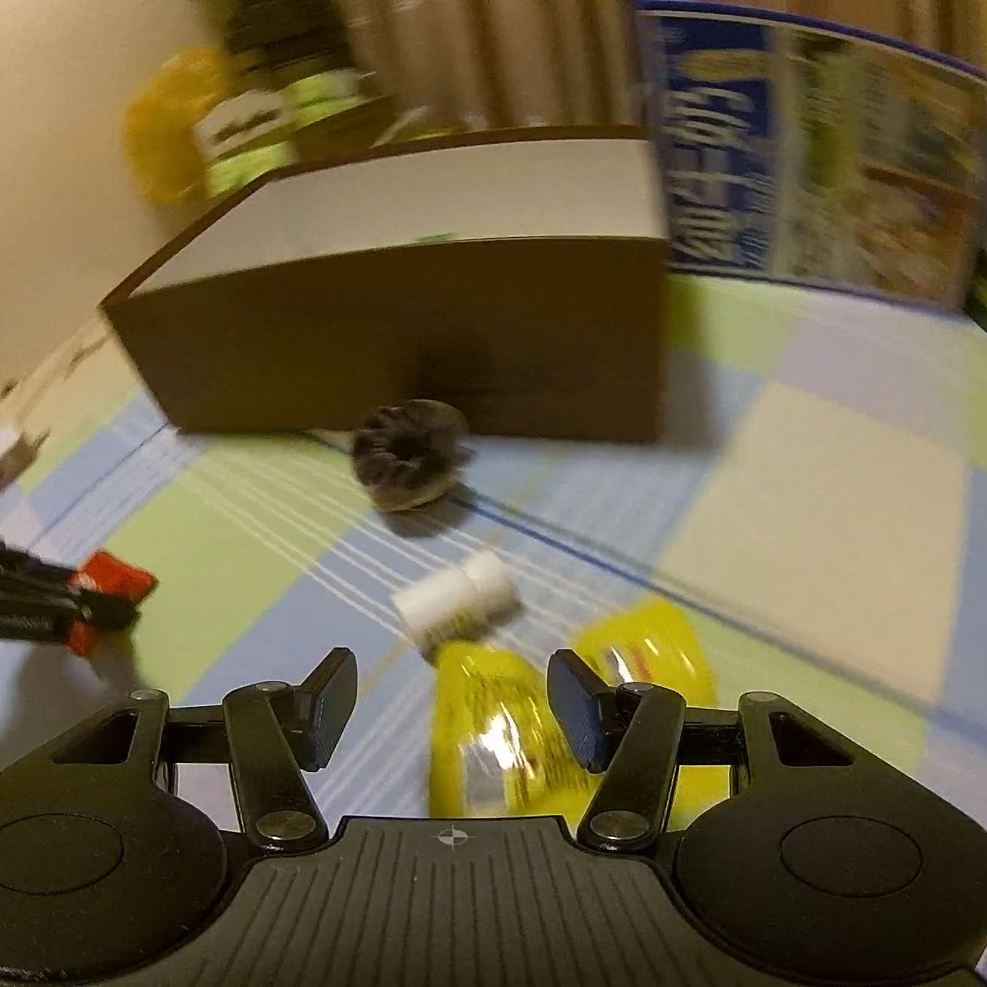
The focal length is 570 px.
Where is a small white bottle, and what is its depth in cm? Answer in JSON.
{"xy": [455, 601], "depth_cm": 22.7}
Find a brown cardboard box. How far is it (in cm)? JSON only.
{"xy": [489, 275], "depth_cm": 23.4}
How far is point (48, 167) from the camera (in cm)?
107.0
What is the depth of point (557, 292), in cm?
23.2
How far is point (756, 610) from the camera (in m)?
0.217
